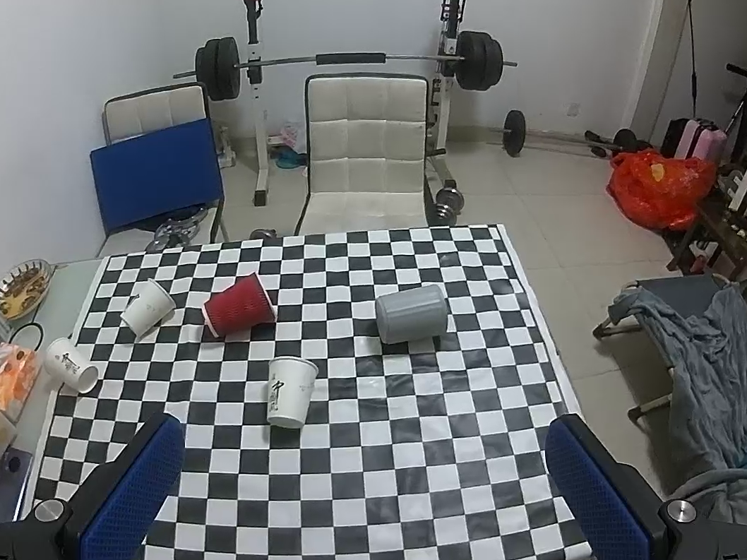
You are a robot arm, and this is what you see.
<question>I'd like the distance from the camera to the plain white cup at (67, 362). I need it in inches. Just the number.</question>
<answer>24.1</answer>
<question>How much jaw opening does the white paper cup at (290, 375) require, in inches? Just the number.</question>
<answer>2.4</answer>
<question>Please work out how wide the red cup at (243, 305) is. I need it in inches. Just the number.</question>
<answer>3.0</answer>
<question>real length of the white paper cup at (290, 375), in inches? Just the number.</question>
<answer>4.0</answer>
